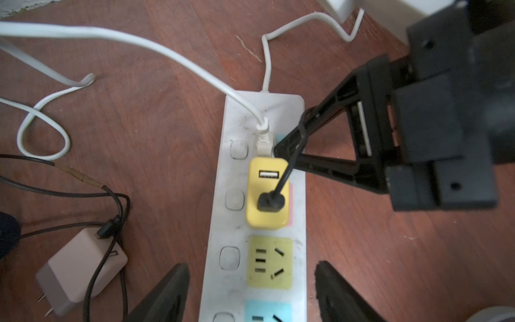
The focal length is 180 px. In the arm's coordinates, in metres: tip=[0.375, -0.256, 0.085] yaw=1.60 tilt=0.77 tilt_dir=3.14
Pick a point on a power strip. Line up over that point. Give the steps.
Power strip: at (231, 228)
Going straight down, the gripper lands at: (253, 250)
Error right in the picture: about -0.018 m
Error up in the picture: about 0.015 m
Picture right, in the arm's axes = (cos(yaw), sin(yaw)) = (cos(1.60), sin(1.60)) = (-0.029, 1.000)
Picture up, in the arm's axes = (-sin(yaw), cos(yaw)) = (-1.000, -0.029)
Move = error right * picture right + error up * picture up = -0.018 * (-0.029, 1.000) + 0.015 * (-1.000, -0.029) = (-0.014, -0.018) m
New position = tip + move = (0.375, -0.256) + (-0.014, -0.018) = (0.361, -0.274) m
Length of the move = sqrt((-0.014)^2 + (-0.018)^2) = 0.023 m
Already lined up (within 0.02 m)? 0.023 >= 0.02, so no
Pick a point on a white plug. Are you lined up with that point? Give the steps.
White plug: at (263, 136)
Going straight down, the gripper lands at: (253, 250)
Error right in the picture: about 0.007 m
Error up in the picture: about 0.082 m
Picture right, in the arm's axes = (cos(yaw), sin(yaw)) = (cos(1.60), sin(1.60)) = (-0.029, 1.000)
Picture up, in the arm's axes = (-sin(yaw), cos(yaw)) = (-1.000, -0.029)
Move = error right * picture right + error up * picture up = 0.007 * (-0.029, 1.000) + 0.082 * (-1.000, -0.029) = (-0.082, 0.005) m
New position = tip + move = (0.375, -0.256) + (-0.082, 0.005) = (0.293, -0.251) m
Length of the move = sqrt((-0.082)^2 + 0.005^2) = 0.082 m
Lined up (within 0.02 m)? 0.082 >= 0.02, so no
